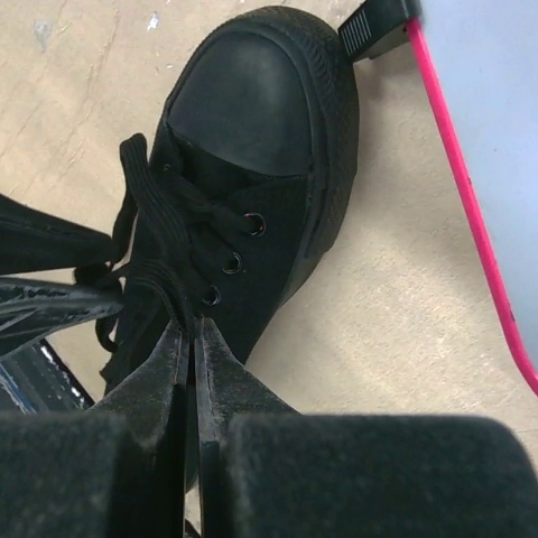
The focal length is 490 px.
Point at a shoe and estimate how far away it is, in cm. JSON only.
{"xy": [242, 182], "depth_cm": 17.7}
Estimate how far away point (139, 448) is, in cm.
4.2
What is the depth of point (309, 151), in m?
0.167
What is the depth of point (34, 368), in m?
0.367
